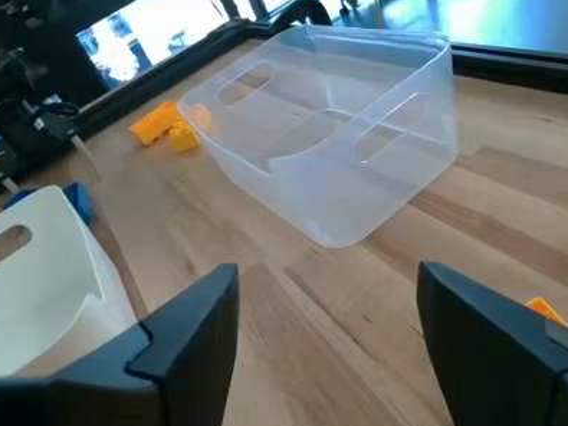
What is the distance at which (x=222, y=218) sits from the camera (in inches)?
14.99

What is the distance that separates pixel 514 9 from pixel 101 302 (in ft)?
9.862

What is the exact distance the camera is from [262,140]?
0.454 meters

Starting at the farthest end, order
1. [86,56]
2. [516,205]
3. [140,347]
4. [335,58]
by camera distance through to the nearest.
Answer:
[86,56] > [335,58] > [516,205] > [140,347]

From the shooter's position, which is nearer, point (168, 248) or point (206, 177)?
point (168, 248)

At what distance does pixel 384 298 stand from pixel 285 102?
28.3 cm

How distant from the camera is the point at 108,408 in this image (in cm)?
4.6

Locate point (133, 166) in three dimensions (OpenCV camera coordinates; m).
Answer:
(-0.172, -0.053, 0.531)

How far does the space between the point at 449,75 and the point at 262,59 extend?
0.197 m

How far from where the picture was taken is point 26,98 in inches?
25.23

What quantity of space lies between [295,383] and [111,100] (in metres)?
0.606

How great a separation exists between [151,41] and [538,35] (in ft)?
8.357

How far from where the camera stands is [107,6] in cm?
102.1

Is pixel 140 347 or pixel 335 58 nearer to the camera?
pixel 140 347

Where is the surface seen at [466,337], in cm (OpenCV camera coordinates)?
(3.2, 2.2, 8.2)

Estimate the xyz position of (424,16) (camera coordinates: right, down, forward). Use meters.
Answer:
(0.929, -1.295, 3.025)

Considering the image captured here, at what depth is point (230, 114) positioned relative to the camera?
17.82 inches

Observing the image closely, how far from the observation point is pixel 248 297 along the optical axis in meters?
0.300

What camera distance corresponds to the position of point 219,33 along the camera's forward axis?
2.534 ft

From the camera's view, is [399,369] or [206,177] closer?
[399,369]

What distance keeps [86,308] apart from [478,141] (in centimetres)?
27.1

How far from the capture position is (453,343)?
0.284 feet

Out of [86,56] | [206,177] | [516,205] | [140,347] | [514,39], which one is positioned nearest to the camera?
[140,347]
